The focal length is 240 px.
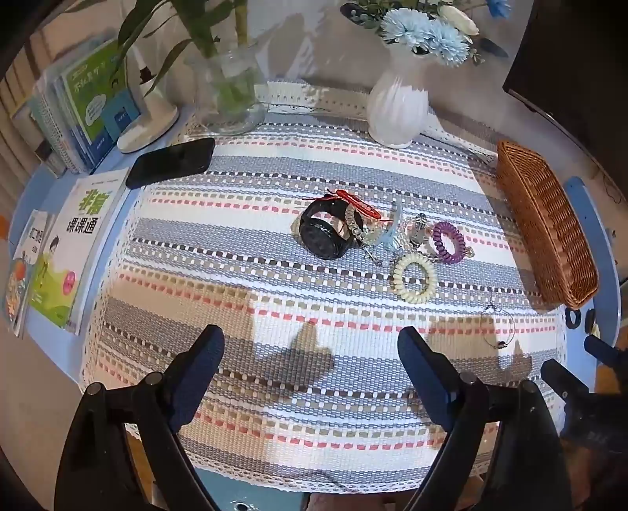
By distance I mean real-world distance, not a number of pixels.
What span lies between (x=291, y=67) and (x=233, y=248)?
1.166 ft

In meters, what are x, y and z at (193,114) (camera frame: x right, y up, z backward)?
(-0.244, 0.301, -0.384)

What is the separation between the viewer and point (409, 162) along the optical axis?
0.33 metres

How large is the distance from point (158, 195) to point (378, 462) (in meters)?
0.44

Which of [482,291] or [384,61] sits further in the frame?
[384,61]

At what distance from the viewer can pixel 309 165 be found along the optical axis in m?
0.32

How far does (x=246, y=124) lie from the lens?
33.7cm

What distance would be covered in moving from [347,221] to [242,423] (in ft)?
0.75

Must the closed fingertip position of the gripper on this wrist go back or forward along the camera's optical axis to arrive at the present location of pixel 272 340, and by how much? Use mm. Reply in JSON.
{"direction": "forward", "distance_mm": 93}

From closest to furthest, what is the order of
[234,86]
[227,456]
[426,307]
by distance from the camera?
1. [227,456]
2. [426,307]
3. [234,86]

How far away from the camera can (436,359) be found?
0.08 meters

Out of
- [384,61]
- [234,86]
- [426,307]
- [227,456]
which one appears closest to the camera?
[227,456]

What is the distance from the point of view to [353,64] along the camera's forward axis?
31.8 cm

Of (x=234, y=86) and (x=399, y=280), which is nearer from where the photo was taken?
(x=399, y=280)

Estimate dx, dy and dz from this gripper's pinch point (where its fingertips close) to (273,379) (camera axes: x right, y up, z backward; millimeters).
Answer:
(-37, -77, -77)

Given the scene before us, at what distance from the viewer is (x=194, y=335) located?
22.2 cm

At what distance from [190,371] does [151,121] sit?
0.54m

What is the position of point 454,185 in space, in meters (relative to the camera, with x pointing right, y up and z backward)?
(0.216, 0.116, -0.309)

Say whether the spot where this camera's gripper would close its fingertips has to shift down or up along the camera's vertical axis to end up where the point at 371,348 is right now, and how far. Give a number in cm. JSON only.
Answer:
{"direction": "down", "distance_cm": 5.0}

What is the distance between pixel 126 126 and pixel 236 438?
644 mm

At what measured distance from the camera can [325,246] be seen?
0.24 meters

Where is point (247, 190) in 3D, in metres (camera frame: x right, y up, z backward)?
(-0.084, 0.092, -0.297)

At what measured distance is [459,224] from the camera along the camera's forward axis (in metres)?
0.28

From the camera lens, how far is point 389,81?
24.4 cm

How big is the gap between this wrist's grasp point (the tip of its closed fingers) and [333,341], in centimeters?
10.5

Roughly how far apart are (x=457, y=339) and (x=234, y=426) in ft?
0.82

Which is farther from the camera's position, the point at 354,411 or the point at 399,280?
the point at 399,280
